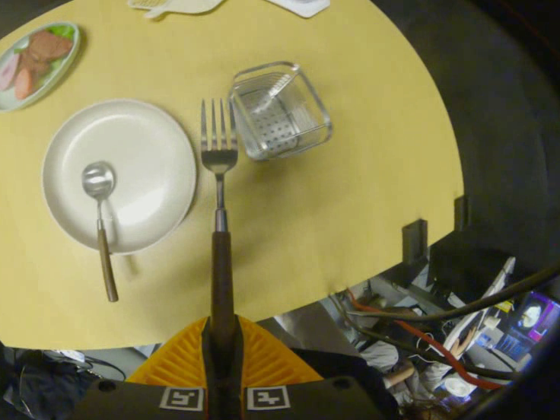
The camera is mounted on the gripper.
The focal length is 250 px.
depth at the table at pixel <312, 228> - 13.7 inches
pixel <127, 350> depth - 22.9 inches
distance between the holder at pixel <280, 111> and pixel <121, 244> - 11.3 inches
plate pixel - <144, 137>
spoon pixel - <99, 181>
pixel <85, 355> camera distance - 21.2 inches
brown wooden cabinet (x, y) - brown wooden cabinet not visible
